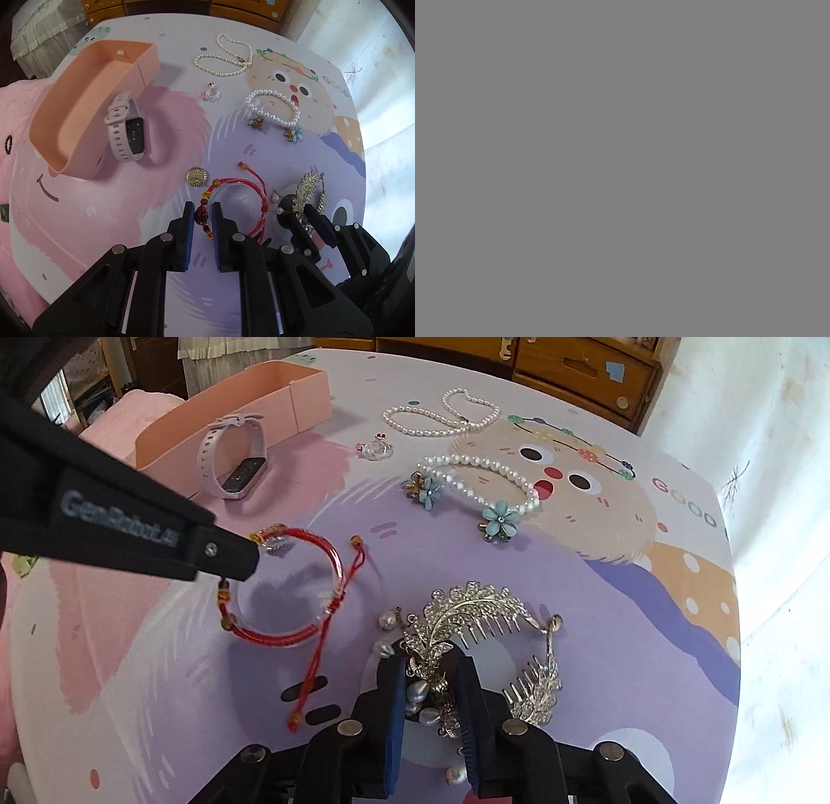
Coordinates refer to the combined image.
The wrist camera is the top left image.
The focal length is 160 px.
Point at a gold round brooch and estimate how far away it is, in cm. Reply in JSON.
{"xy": [195, 177], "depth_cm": 15.9}
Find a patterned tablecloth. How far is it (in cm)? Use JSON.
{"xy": [103, 214], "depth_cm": 14.3}
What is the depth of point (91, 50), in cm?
15.1
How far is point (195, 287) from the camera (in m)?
0.132
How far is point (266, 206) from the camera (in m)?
0.140
